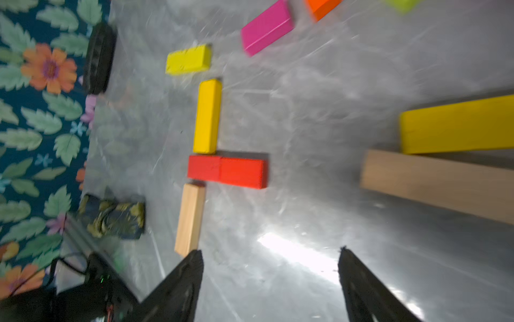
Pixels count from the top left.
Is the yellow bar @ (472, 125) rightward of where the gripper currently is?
yes
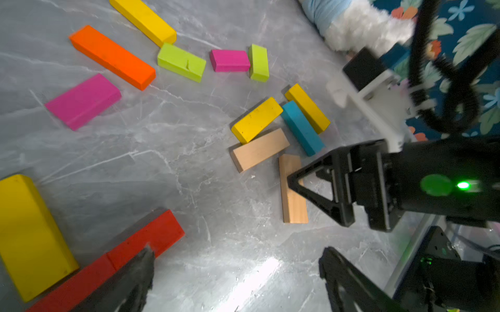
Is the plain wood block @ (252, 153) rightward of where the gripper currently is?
yes
